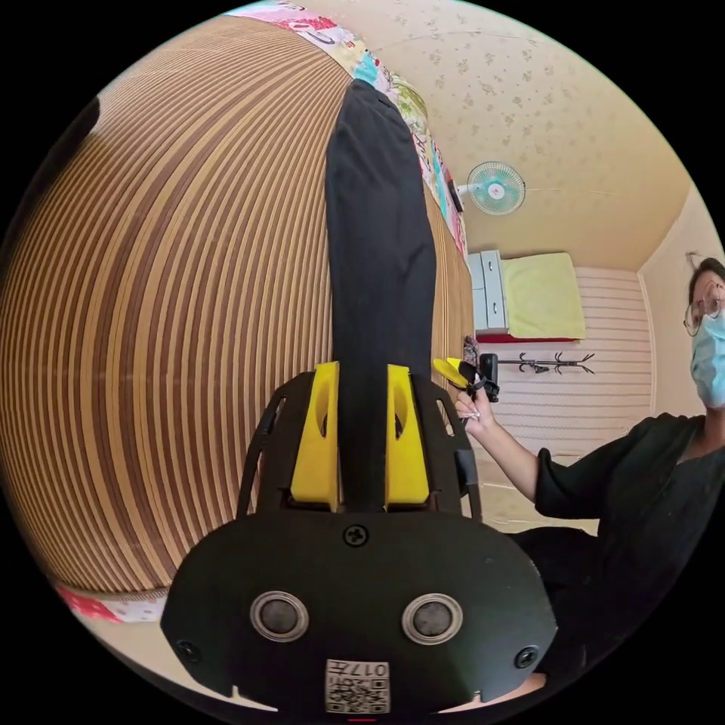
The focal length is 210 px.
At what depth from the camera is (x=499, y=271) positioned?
1910 millimetres

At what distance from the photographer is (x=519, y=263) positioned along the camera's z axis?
186.4 centimetres

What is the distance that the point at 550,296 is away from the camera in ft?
5.64

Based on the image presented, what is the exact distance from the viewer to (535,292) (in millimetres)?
1813

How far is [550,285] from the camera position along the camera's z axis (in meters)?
1.70

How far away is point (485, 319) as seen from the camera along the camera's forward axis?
2.02m

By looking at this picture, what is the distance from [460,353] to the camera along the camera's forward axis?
34.31 inches

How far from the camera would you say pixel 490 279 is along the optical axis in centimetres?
196.8

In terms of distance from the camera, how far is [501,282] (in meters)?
1.91
